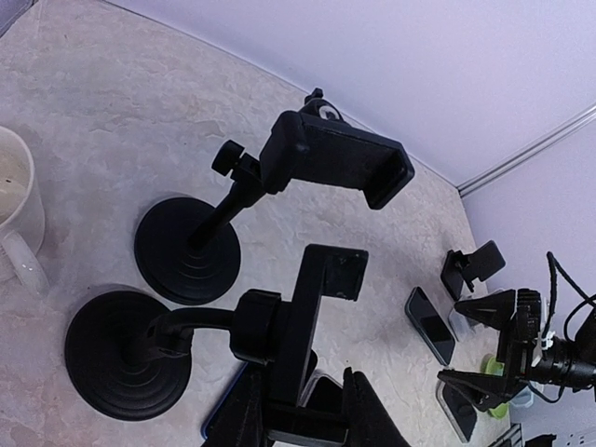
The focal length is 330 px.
- From the camera's point of view, is the spot at <475, 59> more than 200 millimetres away? Return JSON.
- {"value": true}
- What's the distance from my viewpoint to the spot at <127, 95> in millimeters? Return JSON.
- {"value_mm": 347}
- Does the spot at <536, 48> appear closer to the camera than the spot at <78, 155> in this picture? Return JSON.
- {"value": false}
- Can you tell how far the spot at <467, 130> is from the camera in millimeters? Return JSON.
- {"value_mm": 747}
- How much distance separates the camera from the spot at <76, 75> in millimeters? Return JSON.
- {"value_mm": 309}
